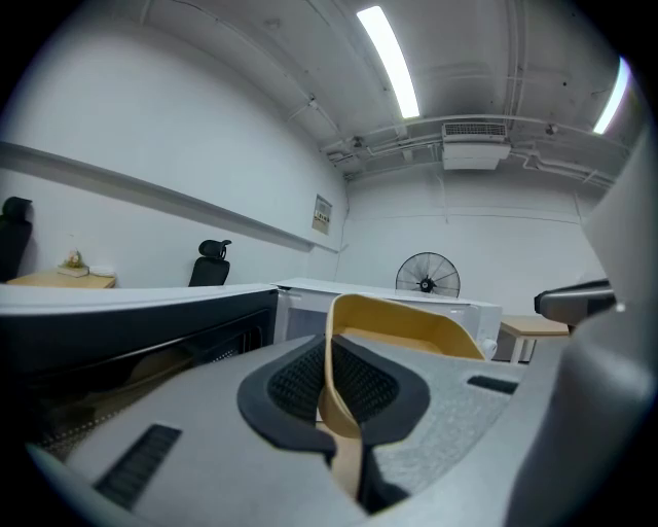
<question>I'm checking: pixel [192, 267] further than 7 ft from the camera? True or false?</question>
<answer>false</answer>
<question>I'm checking: pixel [273, 243] further than 4.7 ft from the camera? True or false?</question>
<answer>true</answer>
<question>I'm checking: pixel [279, 265] further than 3 ft from the camera? True or false?</question>
<answer>true</answer>
<question>I'm checking: pixel [458, 194] further than 5 ft from the camera? True or false?</question>
<answer>true</answer>
<question>I'm checking: pixel [358, 249] further than 20 ft from the camera? True or false?</question>
<answer>false</answer>
